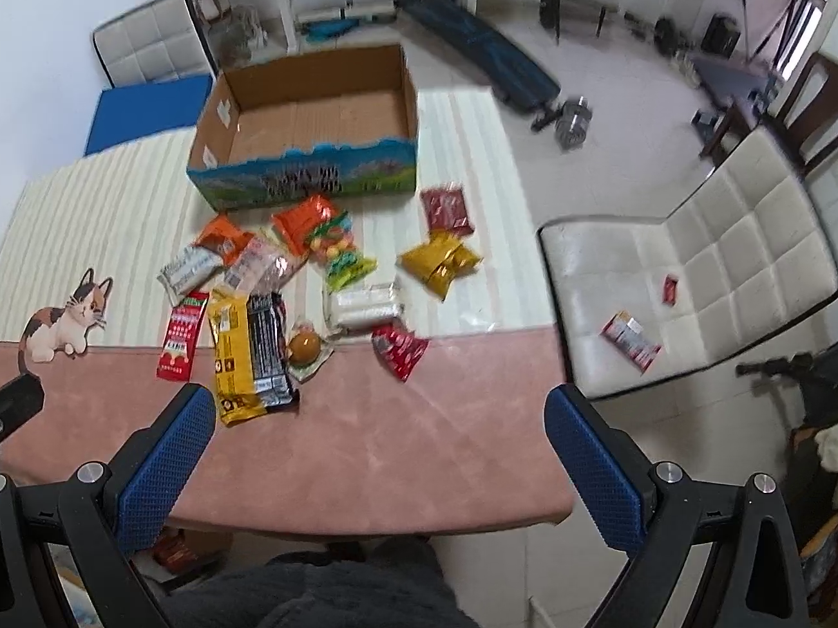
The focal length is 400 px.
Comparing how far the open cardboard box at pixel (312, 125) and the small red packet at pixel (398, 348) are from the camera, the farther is the open cardboard box.
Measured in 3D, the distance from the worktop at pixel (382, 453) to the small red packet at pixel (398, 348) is 12.0 cm.
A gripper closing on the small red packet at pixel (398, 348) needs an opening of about 6.2 cm.
